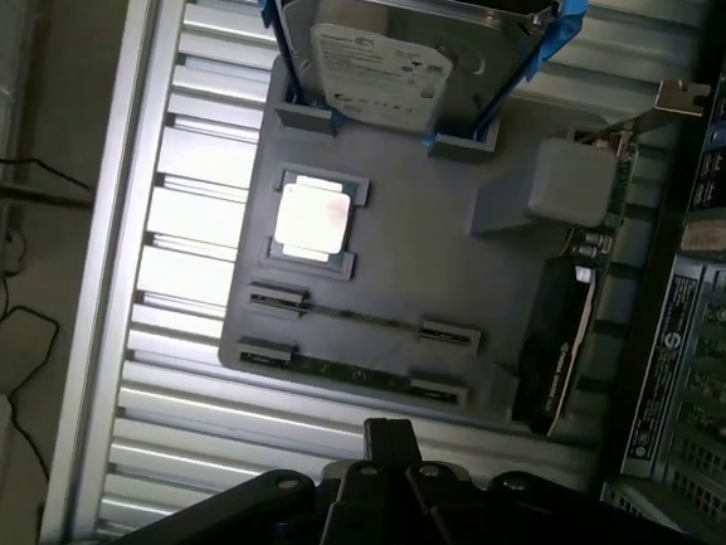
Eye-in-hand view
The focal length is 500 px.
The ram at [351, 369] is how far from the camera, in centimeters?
approx. 31.8 cm
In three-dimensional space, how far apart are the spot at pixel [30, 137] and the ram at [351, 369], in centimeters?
approx. 113.3 cm
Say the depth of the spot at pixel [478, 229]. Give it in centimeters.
approx. 29.6 cm
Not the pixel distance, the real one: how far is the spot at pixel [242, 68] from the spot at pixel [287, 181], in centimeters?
approx. 8.4 cm
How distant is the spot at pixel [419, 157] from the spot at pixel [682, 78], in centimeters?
approx. 17.6 cm
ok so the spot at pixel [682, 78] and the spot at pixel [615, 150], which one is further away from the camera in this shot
the spot at pixel [682, 78]
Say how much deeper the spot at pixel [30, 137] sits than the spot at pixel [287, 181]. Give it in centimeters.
approx. 78.5 cm
